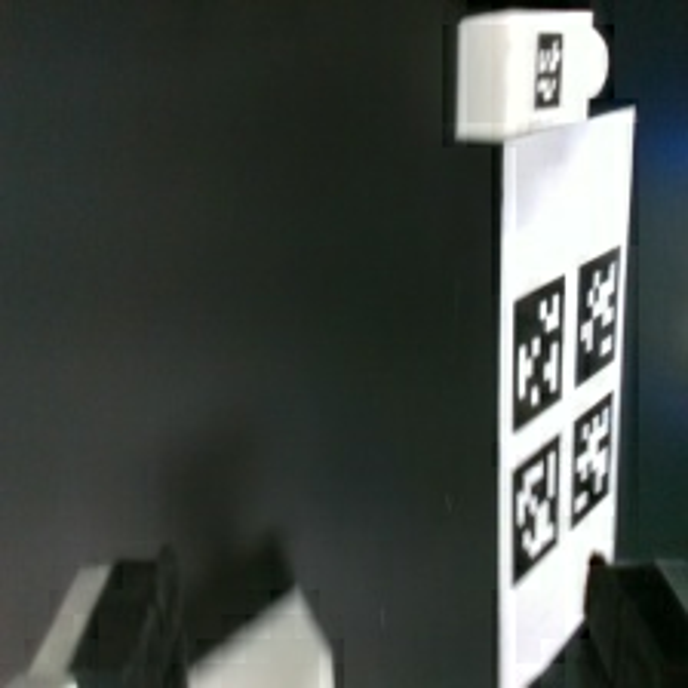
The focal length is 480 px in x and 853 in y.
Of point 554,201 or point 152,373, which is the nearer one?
point 152,373

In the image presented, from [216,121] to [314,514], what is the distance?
0.11m

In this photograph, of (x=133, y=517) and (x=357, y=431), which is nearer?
(x=133, y=517)

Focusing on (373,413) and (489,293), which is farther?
(489,293)

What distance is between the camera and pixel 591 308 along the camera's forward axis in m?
0.33

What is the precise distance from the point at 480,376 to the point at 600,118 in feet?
0.42

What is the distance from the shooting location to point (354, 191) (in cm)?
21.7

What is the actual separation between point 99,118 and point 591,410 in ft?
1.06

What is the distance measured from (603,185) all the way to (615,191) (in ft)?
0.05

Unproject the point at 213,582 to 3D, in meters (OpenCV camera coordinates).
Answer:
(-0.056, 0.057, 0.202)

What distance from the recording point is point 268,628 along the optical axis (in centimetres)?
21.0

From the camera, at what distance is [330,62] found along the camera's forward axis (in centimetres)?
20.3

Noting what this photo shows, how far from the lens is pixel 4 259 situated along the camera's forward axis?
15.1 cm

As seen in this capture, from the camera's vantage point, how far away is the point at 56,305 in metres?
0.16

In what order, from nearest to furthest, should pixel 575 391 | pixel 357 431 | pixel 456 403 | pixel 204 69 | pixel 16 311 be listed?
pixel 16 311 → pixel 204 69 → pixel 357 431 → pixel 456 403 → pixel 575 391

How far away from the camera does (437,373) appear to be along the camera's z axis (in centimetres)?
25.9

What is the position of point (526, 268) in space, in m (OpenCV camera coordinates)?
(0.106, -0.023, 0.289)

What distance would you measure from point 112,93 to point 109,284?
0.04 meters

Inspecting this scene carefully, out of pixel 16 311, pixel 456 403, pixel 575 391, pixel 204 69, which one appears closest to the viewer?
pixel 16 311

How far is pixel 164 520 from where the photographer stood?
0.19 m

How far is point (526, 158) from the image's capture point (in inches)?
10.92

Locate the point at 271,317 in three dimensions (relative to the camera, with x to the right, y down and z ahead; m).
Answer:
(-0.032, -0.005, 0.202)

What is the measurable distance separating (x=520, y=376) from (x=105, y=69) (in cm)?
23.9
